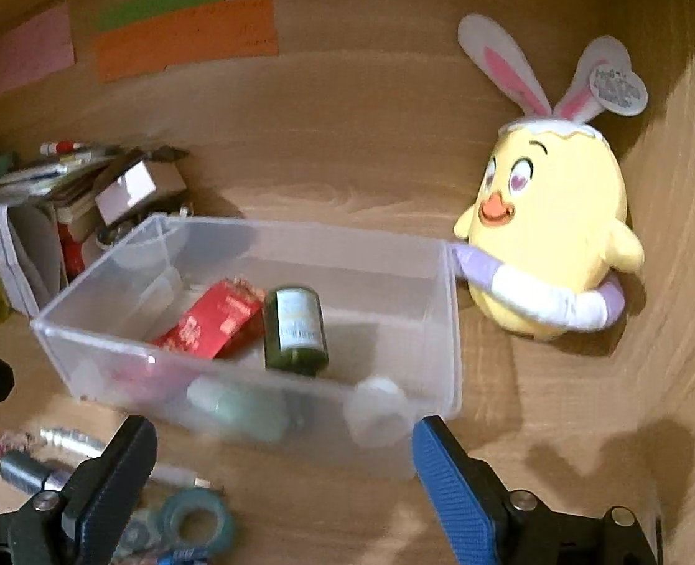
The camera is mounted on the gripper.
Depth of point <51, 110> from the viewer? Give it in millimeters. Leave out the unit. 337
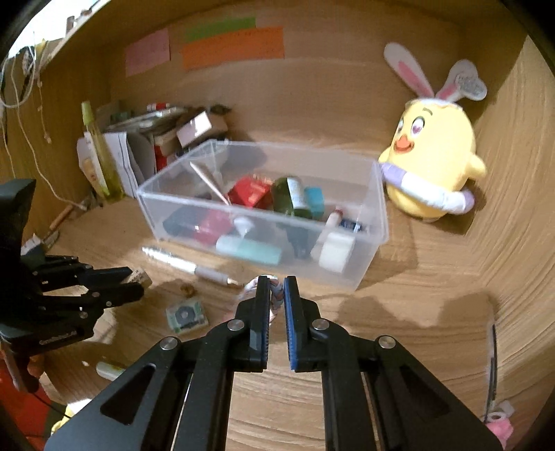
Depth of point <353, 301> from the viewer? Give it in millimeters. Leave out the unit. 183
